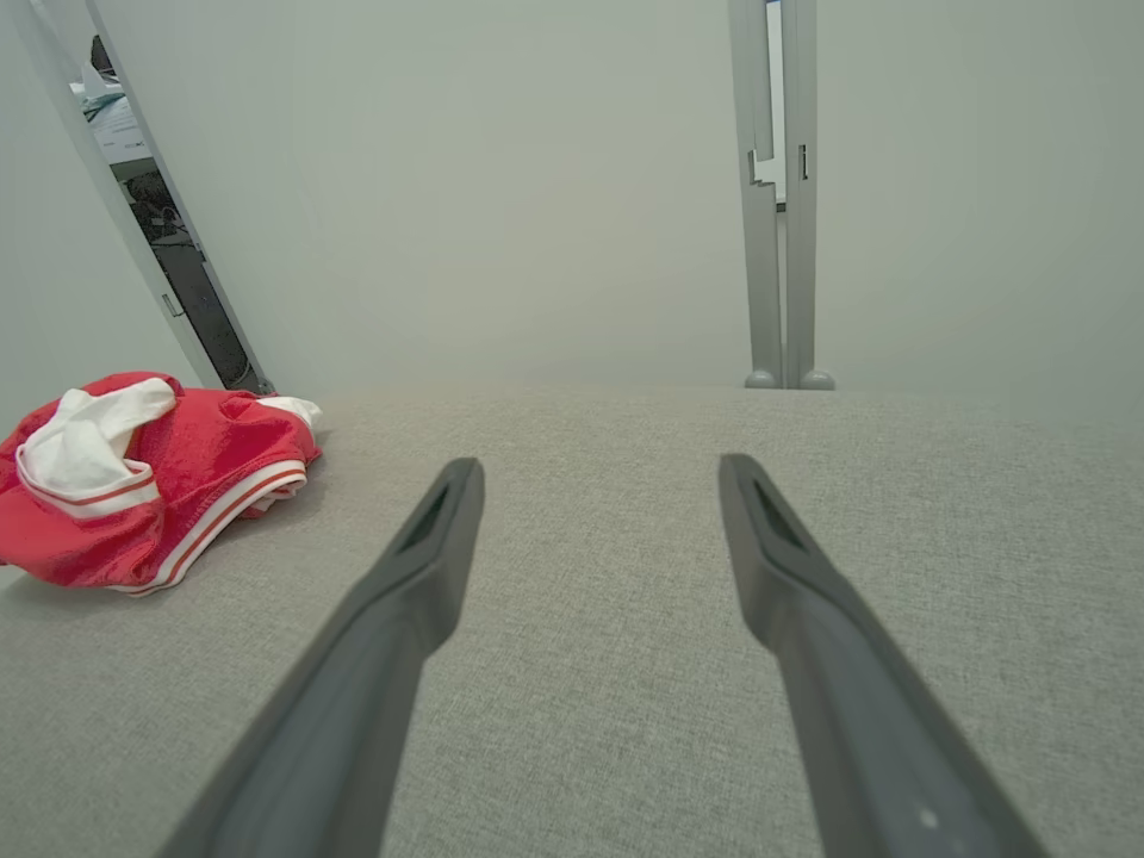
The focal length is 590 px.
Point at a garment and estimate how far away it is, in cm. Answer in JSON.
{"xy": [122, 474], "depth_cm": 34.8}
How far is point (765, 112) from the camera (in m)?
0.614
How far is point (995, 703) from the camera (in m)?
0.198
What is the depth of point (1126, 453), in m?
0.301
